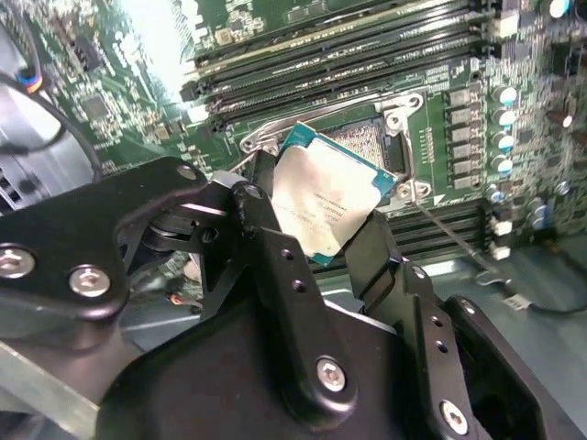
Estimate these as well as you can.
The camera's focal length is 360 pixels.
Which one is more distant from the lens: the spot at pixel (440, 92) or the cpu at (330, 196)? the spot at pixel (440, 92)
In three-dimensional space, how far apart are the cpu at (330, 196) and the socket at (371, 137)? about 76 mm
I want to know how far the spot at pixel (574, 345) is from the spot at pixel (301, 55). about 207 mm
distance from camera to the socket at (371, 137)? about 203 mm
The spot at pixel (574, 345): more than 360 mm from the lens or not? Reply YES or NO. NO
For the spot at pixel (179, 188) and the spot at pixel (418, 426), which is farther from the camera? the spot at pixel (179, 188)
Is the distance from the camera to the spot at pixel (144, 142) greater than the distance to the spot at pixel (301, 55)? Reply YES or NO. YES
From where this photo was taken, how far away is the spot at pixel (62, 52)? about 185 mm
